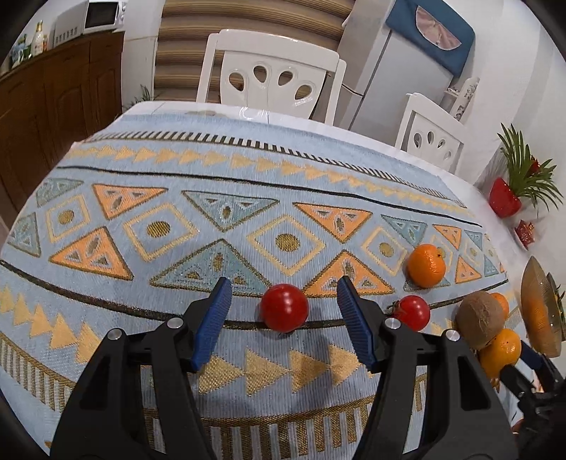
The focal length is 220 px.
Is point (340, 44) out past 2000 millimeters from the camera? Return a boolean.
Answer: false
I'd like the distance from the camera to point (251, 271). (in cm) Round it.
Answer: 15 centimeters
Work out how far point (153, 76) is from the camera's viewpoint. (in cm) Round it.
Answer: 115 centimeters
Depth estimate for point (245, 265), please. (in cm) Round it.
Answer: 15 centimeters
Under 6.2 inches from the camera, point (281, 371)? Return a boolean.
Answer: true
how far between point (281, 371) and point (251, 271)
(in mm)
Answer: 69 millimeters
